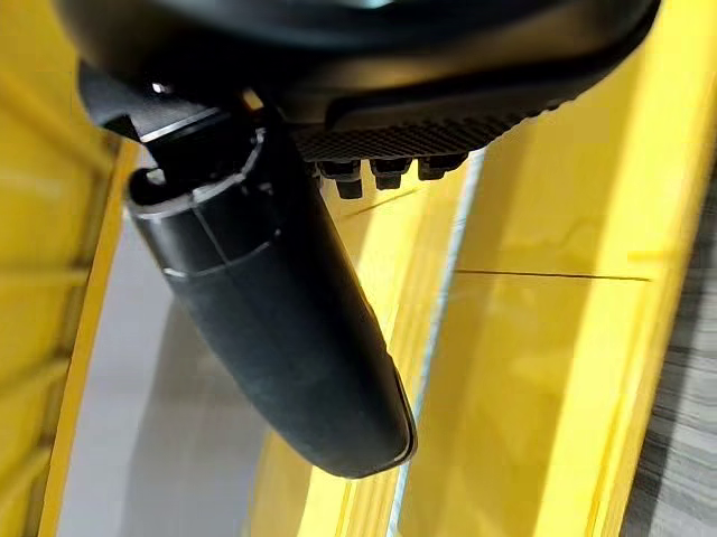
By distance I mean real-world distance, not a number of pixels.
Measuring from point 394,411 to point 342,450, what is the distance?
1.6 centimetres

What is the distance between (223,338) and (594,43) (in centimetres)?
8.2

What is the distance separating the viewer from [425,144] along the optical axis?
0.08m

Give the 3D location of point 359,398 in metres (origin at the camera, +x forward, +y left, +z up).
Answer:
(0.077, 0.000, -0.028)

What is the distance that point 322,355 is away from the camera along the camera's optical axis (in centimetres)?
6.9

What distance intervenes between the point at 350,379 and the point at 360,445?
2.3 centimetres

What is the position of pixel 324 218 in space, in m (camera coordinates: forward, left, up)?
(0.067, 0.006, 0.012)

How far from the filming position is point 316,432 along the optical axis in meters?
0.08

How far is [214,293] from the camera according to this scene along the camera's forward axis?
2.34 inches

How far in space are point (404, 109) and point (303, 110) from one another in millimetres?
19

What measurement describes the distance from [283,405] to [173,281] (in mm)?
34

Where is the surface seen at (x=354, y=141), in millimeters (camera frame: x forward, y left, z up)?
(78, 1, 32)

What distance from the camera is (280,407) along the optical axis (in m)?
0.07

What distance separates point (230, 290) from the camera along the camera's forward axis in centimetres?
5.9

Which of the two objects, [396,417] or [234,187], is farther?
[396,417]

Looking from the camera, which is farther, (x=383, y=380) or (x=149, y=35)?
(x=383, y=380)

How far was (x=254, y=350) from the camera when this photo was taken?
0.215 feet

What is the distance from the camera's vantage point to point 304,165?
0.06 metres

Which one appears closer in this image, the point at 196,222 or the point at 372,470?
the point at 196,222

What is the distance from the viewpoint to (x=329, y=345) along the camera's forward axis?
2.71 inches
